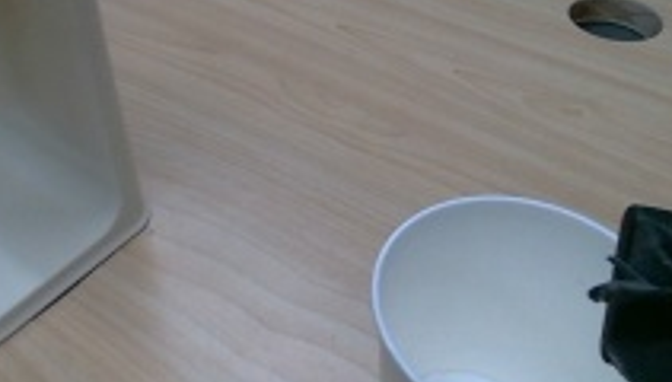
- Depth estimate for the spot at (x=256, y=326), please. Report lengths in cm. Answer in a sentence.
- That's 26.1 centimetres.
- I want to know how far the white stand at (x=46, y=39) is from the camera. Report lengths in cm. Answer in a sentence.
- The white stand at (x=46, y=39) sits about 23.3 centimetres away.
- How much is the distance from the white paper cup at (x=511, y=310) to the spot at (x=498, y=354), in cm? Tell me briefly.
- Estimated: 2.4 centimetres.
